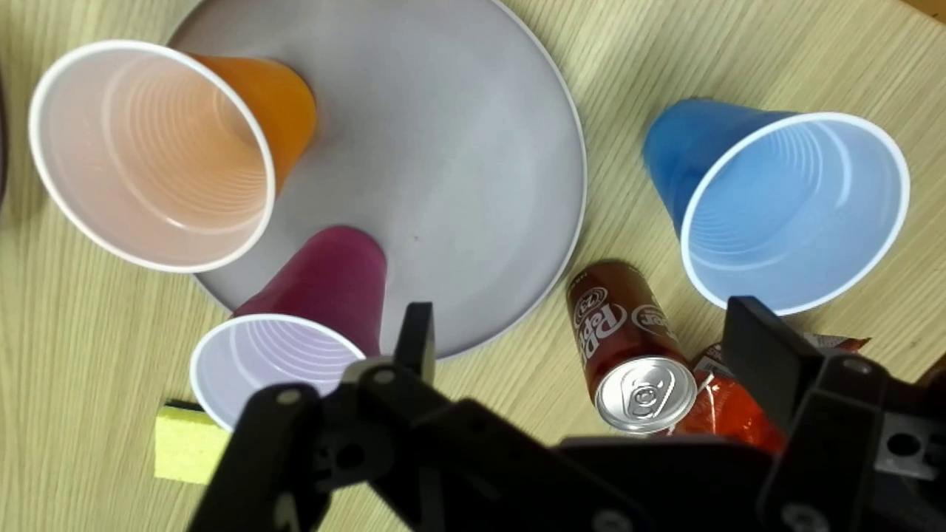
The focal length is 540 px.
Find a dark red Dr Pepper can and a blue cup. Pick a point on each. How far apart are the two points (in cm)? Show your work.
Dark red Dr Pepper can: at (641, 385), depth ~ 28.5 cm
Blue cup: at (783, 183), depth ~ 28.4 cm
Gap in the image plane ~ 12.9 cm
Depth gap = 28.5 - 28.4 = 0.1 cm
Total distance = sqrt(gap in the image plane**2 + depth gap**2) = sqrt(12.9**2 + 0.1**2) = 12.9 cm
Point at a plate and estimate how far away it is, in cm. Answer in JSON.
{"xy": [441, 167], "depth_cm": 33.6}
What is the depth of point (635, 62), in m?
0.310
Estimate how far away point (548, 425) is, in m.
0.441
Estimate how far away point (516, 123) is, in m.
0.322
